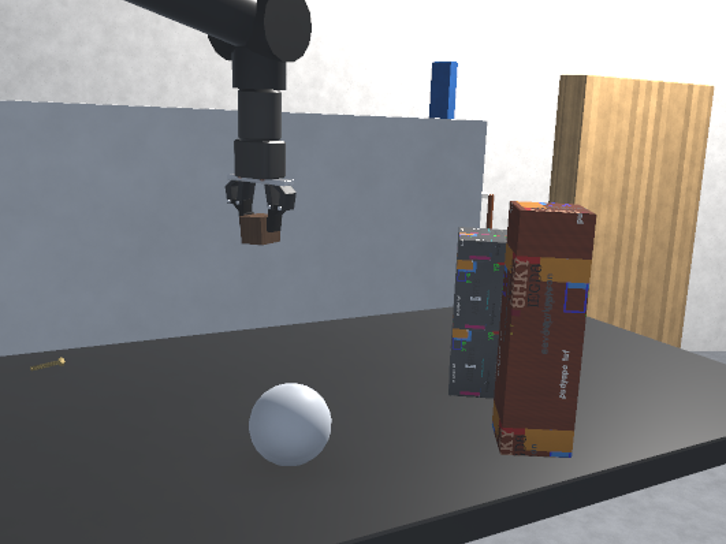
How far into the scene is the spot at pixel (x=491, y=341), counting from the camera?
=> 805 millimetres
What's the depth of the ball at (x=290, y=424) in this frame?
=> 620 millimetres
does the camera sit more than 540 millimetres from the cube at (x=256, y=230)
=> yes
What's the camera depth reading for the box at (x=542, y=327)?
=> 659 millimetres
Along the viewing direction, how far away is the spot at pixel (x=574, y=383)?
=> 668 millimetres
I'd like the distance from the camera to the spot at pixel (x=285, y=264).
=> 1228 millimetres
